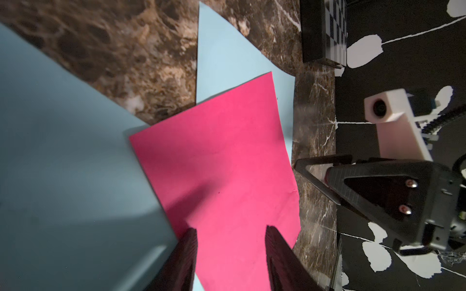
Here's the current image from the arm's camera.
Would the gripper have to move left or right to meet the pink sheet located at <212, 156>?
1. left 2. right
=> 1.
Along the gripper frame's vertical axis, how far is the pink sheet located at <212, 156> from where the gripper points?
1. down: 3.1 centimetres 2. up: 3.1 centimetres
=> 2.
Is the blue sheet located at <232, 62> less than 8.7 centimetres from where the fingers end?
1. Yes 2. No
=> 2.
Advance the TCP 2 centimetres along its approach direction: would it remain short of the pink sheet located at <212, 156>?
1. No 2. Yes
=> 2.
